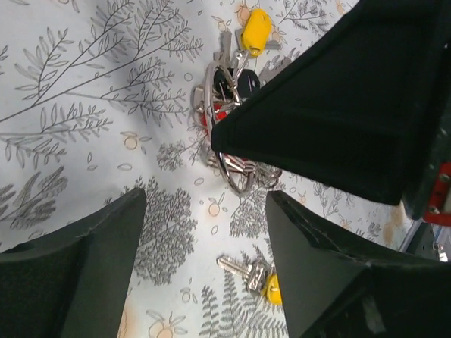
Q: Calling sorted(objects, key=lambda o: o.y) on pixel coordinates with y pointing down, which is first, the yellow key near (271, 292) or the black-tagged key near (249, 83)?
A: the black-tagged key
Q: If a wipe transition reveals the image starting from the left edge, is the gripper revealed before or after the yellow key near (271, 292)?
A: before
